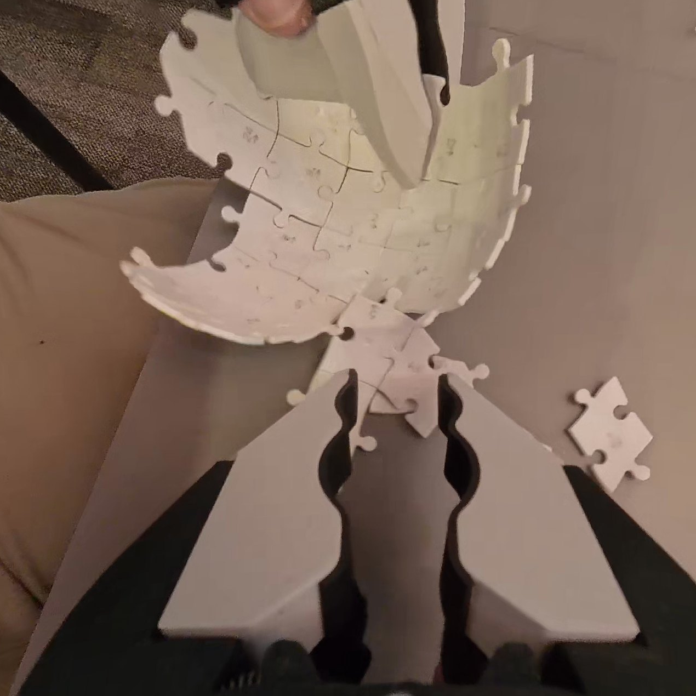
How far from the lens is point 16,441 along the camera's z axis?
22.3cm

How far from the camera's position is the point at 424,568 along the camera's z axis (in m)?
0.15

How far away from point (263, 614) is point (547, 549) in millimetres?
47

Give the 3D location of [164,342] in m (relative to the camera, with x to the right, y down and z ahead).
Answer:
(-0.070, 0.001, 0.184)

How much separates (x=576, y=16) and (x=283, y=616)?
0.28 metres

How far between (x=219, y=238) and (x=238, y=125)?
42 millimetres

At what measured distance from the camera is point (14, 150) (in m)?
1.13

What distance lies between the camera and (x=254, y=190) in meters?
0.18

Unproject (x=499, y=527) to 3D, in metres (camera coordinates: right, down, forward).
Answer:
(0.027, 0.032, 0.072)

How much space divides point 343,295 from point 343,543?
11.9 centimetres

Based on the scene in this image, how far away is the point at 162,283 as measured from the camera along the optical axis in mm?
155

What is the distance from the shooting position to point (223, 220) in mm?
199

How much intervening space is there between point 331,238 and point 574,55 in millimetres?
137

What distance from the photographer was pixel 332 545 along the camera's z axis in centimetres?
7.1

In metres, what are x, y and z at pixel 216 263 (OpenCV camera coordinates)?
(-0.046, -0.028, 0.174)

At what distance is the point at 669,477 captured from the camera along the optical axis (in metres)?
0.14

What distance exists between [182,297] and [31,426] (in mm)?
131

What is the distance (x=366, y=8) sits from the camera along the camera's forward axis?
0.13 meters
